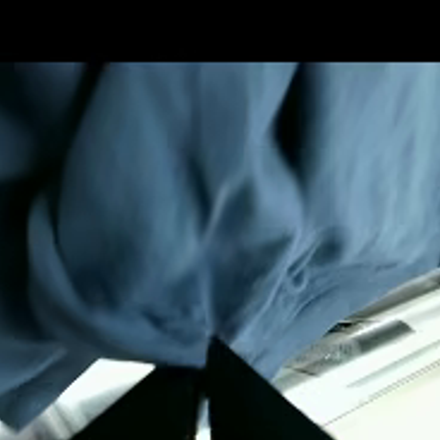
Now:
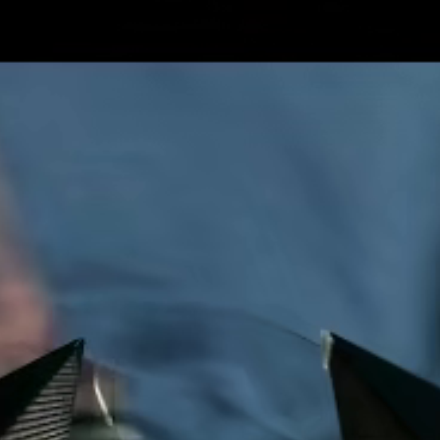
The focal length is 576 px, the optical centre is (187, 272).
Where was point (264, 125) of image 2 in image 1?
out of view
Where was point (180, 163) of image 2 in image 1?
out of view
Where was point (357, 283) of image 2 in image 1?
out of view
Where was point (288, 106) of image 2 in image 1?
out of view
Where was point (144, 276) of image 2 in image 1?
out of view
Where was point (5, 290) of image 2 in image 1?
out of view
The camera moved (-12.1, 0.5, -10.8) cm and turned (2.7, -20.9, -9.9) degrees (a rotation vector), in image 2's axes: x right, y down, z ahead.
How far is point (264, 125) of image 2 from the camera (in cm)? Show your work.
Match in image 1: out of view, so can't triangulate
Depth by eye ≈ 24.5 cm
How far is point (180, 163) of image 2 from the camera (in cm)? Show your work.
Match in image 1: out of view, so can't triangulate
Depth by eye ≈ 24.7 cm
